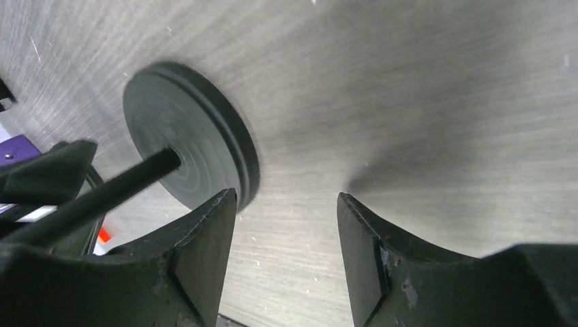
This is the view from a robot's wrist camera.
In the real scene, the spot at (x=15, y=197) and the spot at (x=138, y=157) are separated by 9.3 centimeters, point to point.
In the real scene, the spot at (x=93, y=244) and the spot at (x=18, y=18) are separated by 22.2 centimeters, point to point.
In the real scene, the spot at (x=429, y=161) and the spot at (x=99, y=180) are separated by 40.0 centimeters, point to point.
Seen from the camera, of the spot at (x=18, y=18) and the spot at (x=93, y=244) the further one is the spot at (x=18, y=18).
The camera is separated from the spot at (x=138, y=157) by 28.0 centimeters.
The distance from the camera to the spot at (x=429, y=161) comes out to 11.8 centimeters.
Seen from the camera, the spot at (x=40, y=201) lies at a depth of 24.3 centimeters.
